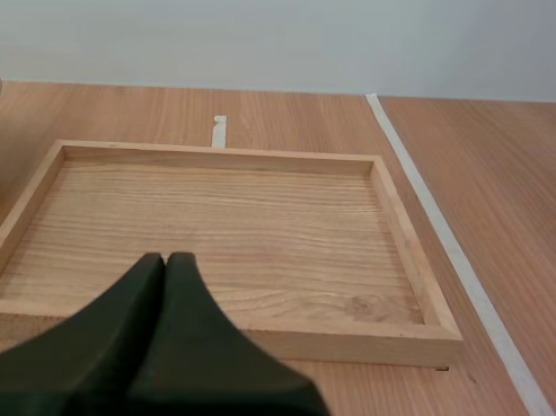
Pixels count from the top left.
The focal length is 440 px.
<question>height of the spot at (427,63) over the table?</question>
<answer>0.039 m</answer>
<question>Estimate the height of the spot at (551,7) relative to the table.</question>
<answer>0.102 m</answer>
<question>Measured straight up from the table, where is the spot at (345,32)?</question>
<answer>0.069 m</answer>
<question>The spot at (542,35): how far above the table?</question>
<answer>0.074 m</answer>
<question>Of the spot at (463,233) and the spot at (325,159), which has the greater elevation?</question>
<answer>The spot at (325,159)</answer>
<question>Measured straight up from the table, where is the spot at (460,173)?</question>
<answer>0.000 m</answer>
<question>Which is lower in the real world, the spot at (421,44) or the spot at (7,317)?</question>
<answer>The spot at (7,317)</answer>
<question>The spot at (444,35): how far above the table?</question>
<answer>0.070 m</answer>
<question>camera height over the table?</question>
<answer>0.219 m</answer>
